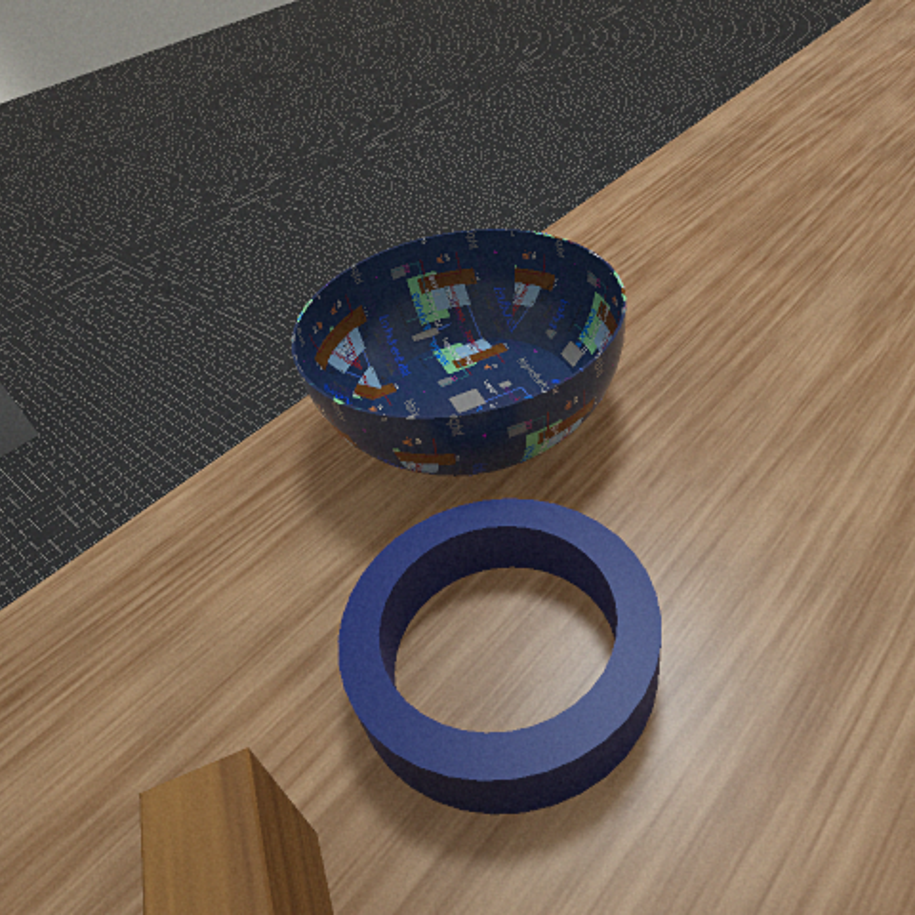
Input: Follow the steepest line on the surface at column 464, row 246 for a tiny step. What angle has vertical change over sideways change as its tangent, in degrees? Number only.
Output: 87
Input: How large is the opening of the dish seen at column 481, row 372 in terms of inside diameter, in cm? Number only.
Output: 14.1
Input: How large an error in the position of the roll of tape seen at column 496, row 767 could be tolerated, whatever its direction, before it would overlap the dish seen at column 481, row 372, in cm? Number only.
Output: 1.8
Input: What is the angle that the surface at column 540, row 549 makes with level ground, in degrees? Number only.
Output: 90
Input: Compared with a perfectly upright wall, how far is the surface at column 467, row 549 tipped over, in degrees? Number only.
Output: 0
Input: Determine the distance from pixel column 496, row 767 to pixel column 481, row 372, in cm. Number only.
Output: 20.6
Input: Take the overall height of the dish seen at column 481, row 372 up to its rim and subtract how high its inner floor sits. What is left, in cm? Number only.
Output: 5.0
